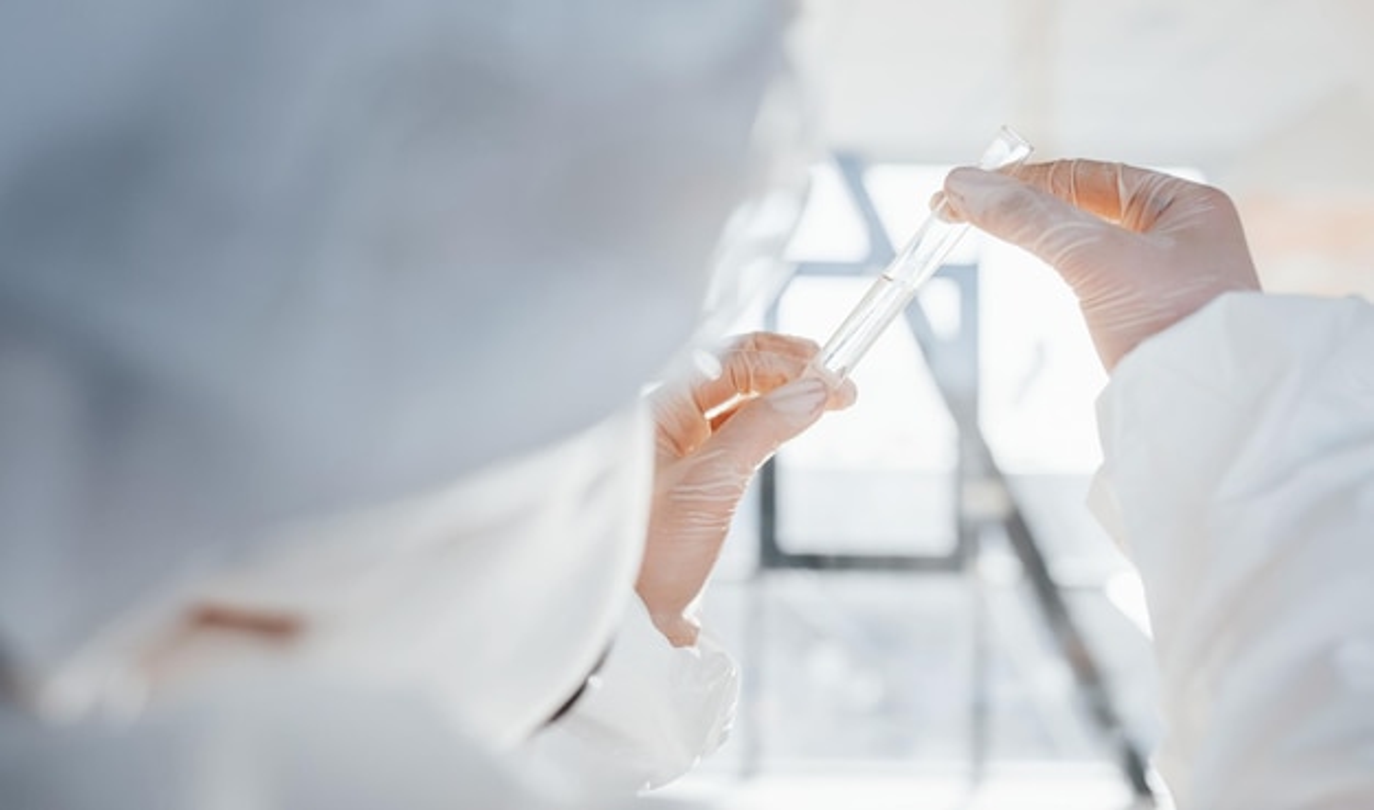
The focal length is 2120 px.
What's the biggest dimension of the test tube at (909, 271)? 125 millimetres
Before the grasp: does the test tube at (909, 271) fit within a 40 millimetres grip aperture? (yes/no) yes
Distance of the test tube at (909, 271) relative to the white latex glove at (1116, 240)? 98 millimetres
